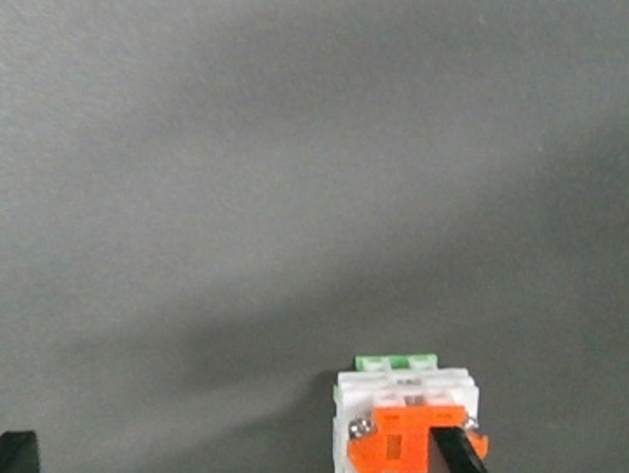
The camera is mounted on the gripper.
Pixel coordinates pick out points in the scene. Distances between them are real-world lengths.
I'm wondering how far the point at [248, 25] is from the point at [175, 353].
0.093 m
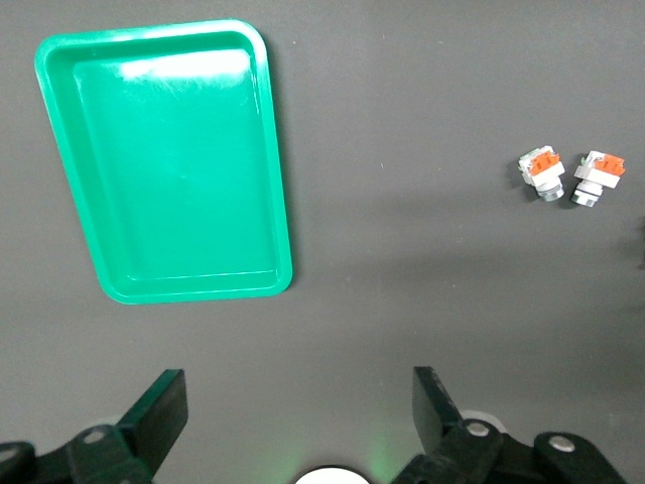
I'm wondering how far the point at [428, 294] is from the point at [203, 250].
0.321 m
